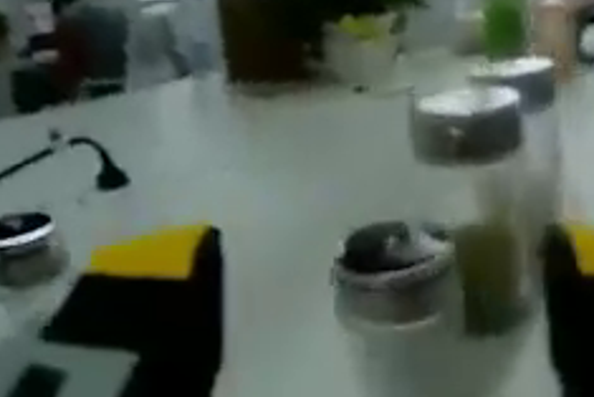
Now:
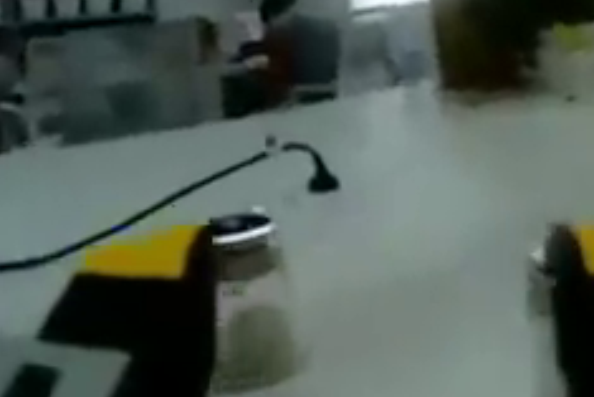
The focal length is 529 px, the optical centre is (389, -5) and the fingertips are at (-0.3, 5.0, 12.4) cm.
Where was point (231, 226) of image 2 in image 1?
[14, 227]
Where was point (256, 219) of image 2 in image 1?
[37, 218]
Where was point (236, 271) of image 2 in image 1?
[19, 276]
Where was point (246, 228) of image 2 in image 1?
[29, 229]
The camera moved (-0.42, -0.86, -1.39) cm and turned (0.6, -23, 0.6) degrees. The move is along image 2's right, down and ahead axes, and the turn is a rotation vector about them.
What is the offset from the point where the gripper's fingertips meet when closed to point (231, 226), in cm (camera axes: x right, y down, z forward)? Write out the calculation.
In image 1: (14, 227)
Lens distortion: too large to triangulate
Estimated depth ≈ 24.5 cm
Right of the camera ≈ -8.1 cm
Down from the camera ≈ 11.8 cm
From the fingertips = (right, down, depth) - fingertips = (-8.1, 11.8, 24.5) - (-0.3, 5.0, 12.4) = (-7.8, 6.8, 12.1) cm
Would the fingertips close on that exact spot? no
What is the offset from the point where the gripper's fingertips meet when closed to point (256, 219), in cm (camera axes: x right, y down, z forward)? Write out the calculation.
In image 1: (37, 218)
Lens distortion: too large to triangulate
Estimated depth ≈ 25.4 cm
Right of the camera ≈ -7.0 cm
Down from the camera ≈ 11.7 cm
From the fingertips = (right, down, depth) - fingertips = (-7.0, 11.7, 25.4) - (-0.3, 5.0, 12.4) = (-6.7, 6.7, 13.0) cm
Would the fingertips close on that exact spot? no
